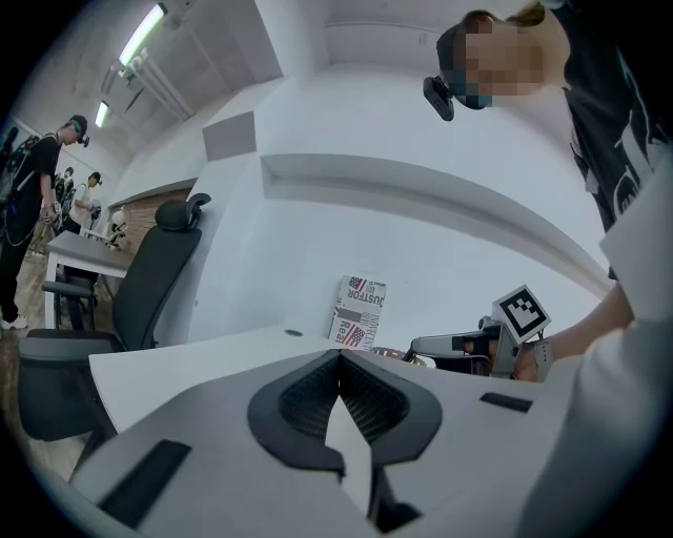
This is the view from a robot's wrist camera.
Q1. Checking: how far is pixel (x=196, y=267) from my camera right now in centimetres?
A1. Depth: 52.7 cm.

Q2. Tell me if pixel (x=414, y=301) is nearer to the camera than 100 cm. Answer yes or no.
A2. Yes.

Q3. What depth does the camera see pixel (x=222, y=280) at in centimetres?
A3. It's 61.8 cm away.

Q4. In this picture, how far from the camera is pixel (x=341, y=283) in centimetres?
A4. 63.5 cm, roughly.

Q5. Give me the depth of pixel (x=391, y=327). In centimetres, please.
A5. The depth is 58.3 cm.

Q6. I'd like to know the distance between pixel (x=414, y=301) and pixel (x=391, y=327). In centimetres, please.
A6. roughly 13.9 cm

